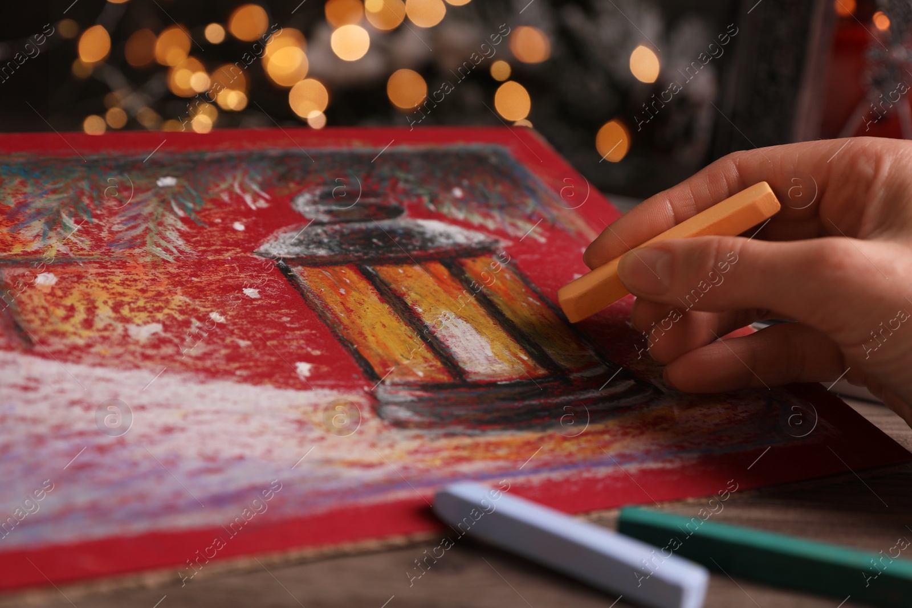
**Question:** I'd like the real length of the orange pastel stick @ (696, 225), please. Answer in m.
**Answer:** 0.060 m

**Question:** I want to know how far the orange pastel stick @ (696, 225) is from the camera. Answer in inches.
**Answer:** 12.4 in

